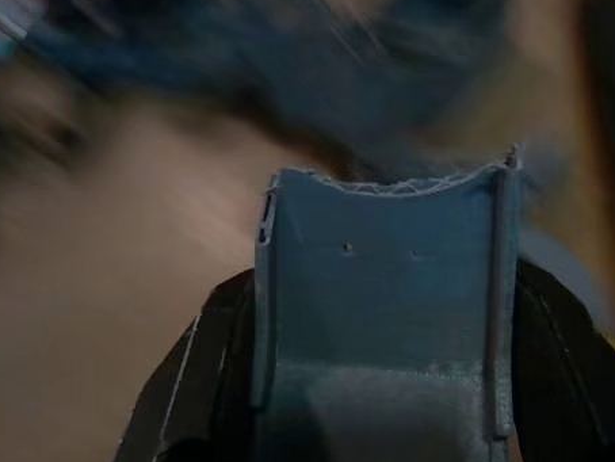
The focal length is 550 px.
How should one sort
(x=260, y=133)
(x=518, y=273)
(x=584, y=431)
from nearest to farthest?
(x=584, y=431), (x=518, y=273), (x=260, y=133)

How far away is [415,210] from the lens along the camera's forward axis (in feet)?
0.314

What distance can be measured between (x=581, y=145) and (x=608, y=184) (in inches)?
0.69

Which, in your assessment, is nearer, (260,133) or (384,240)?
(384,240)

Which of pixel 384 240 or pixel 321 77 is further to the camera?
pixel 321 77

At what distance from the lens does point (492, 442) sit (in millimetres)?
87

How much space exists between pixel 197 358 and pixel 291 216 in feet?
0.106

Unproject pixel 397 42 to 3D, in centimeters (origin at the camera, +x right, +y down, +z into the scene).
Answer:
(3.7, -7.7, 21.4)

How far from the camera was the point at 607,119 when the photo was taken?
0.177 m

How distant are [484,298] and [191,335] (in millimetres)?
50

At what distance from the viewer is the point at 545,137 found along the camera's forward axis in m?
0.176

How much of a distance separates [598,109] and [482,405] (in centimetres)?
13.5

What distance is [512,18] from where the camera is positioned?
216 millimetres

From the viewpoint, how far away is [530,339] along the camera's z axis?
0.087 m

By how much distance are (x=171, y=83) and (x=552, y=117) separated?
0.153 m

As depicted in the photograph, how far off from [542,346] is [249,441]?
4.9 cm

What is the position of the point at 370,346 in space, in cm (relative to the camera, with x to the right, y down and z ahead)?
(1.2, 2.1, 9.9)

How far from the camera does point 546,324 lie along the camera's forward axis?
82 mm

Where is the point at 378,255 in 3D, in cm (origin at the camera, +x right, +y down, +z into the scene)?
(1.3, 0.4, 9.8)

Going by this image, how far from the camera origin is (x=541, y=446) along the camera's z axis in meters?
0.080

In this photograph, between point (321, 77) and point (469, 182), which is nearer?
point (469, 182)

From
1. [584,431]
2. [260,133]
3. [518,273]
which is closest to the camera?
[584,431]

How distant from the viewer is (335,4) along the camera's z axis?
24.0 centimetres
